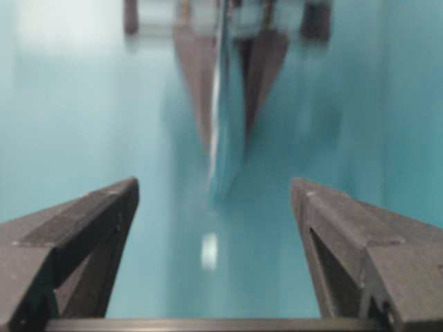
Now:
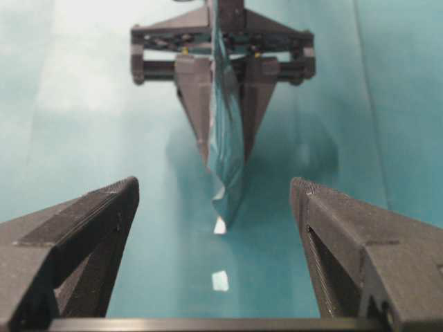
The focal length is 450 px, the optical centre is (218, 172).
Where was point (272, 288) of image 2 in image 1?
[263, 258]
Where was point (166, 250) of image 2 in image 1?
[160, 216]
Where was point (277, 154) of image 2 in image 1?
[278, 118]
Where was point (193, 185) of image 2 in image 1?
[189, 148]
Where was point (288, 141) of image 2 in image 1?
[291, 104]
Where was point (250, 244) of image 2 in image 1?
[245, 213]
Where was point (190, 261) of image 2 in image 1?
[183, 228]
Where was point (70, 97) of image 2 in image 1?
[57, 41]
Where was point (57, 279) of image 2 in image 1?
on the gripper
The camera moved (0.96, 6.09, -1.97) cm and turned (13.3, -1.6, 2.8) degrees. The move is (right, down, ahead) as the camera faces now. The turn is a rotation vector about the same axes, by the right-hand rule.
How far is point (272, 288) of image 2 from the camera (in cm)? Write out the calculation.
In image 1: (263, 258)
Lens distortion: small
With the camera's turn undone = (263, 258) rotated by (-13.3, 1.6, -2.8) degrees = (287, 371)
Shift in y = 371 − 288 = 83 px
Pixels from centre = 371 − 172 = 199 px
Depth = (focal length × move down − pixels from centre × move ahead) ÷ shift = (450 × 6.09 − 199 × (-1.97)) ÷ 83 = (2740.5 − (-392.03)) ÷ 83 = 3132.53 ÷ 83 = 37.7 cm
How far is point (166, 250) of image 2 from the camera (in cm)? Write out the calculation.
In image 1: (160, 216)
Lens distortion: small
With the camera's turn undone = (160, 216) rotated by (-13.3, 1.6, -2.8) degrees = (175, 328)
Shift in y = 328 − 250 = 78 px
Pixels from centre = 328 − 172 = 156 px
Depth = (focal length × move down − pixels from centre × move ahead) ÷ shift = (450 × 6.09 − 156 × (-1.97)) ÷ 78 = (2740.5 − (-307.32)) ÷ 78 = 3047.82 ÷ 78 = 39.1 cm
